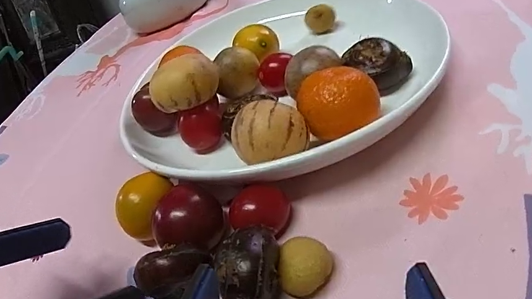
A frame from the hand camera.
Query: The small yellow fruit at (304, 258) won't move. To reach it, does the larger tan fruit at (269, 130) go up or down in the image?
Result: down
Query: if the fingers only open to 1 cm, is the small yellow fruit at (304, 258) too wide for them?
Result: yes
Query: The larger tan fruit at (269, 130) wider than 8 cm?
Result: no
